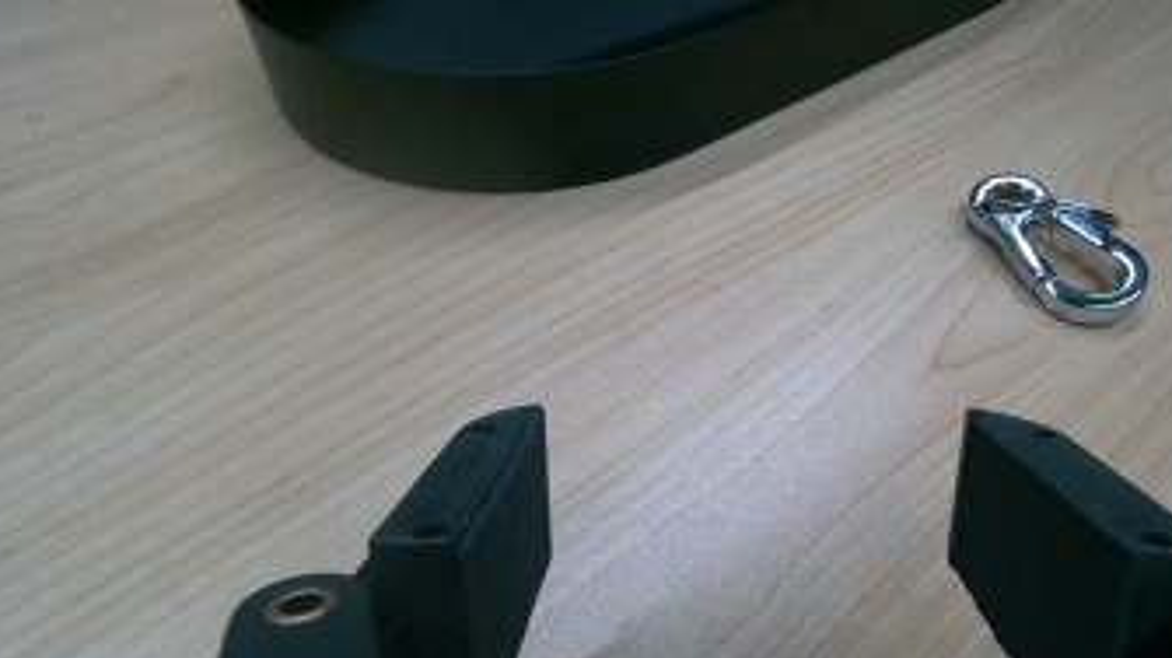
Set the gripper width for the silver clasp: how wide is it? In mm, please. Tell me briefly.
Just about 25mm.
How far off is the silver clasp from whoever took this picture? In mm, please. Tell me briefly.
Somewhere near 183mm.
